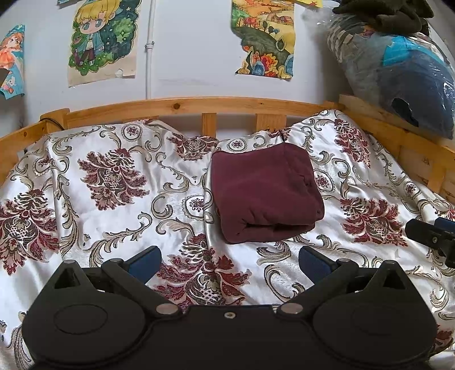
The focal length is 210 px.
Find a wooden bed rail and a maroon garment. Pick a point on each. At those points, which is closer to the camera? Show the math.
Wooden bed rail: at (270, 112), depth ~ 70.4 cm
Maroon garment: at (266, 193), depth ~ 38.1 cm
Compare the depths: 38.1 < 70.4
Answer: maroon garment
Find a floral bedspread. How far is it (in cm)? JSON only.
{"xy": [95, 194], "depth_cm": 35.7}
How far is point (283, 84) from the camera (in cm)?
73.6
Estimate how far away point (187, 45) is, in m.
0.583
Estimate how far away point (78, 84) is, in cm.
52.2
